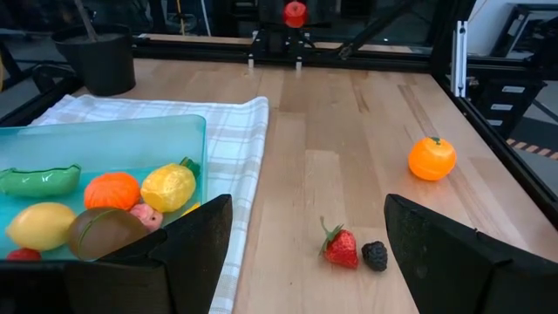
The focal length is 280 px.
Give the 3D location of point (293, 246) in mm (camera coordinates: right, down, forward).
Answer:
(12, 87, 283)

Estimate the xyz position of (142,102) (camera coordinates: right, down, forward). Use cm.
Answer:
(-24.1, -10.0, 48.5)

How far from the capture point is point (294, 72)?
613 millimetres

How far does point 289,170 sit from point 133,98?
0.333m

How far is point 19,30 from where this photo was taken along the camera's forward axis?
304.1 centimetres

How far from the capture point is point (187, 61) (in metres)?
0.642

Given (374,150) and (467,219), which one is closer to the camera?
(467,219)

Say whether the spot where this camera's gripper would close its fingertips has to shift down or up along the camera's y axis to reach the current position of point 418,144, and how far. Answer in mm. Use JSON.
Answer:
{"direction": "up", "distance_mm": 39}

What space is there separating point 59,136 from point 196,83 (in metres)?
0.281

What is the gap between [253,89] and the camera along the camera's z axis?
0.546m

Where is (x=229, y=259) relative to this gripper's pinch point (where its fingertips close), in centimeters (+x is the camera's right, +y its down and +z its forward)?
(-5.8, 7.3, 15.0)

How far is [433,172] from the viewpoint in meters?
0.347

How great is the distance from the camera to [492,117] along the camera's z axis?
66.8 centimetres

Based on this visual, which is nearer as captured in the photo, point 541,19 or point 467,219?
point 467,219

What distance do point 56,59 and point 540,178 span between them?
3.460 metres

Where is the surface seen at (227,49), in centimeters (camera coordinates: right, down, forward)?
(-12.9, -26.1, 66.3)

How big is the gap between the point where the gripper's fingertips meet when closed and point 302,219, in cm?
20.6

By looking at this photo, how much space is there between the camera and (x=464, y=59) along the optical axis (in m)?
0.550

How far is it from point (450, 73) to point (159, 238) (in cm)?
69.6

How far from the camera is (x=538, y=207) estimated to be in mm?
342

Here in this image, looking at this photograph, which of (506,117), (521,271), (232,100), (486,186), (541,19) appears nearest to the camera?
(521,271)

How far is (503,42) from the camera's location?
2.735m

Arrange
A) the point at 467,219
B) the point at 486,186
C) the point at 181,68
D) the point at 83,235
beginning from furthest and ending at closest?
the point at 181,68 → the point at 486,186 → the point at 467,219 → the point at 83,235

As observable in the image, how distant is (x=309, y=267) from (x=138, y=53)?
0.636 m

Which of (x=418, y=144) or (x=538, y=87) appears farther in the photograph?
(x=538, y=87)

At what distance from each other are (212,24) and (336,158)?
747 mm

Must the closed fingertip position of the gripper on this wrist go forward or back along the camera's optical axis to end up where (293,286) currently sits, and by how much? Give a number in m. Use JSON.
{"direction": "forward", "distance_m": 0.142}
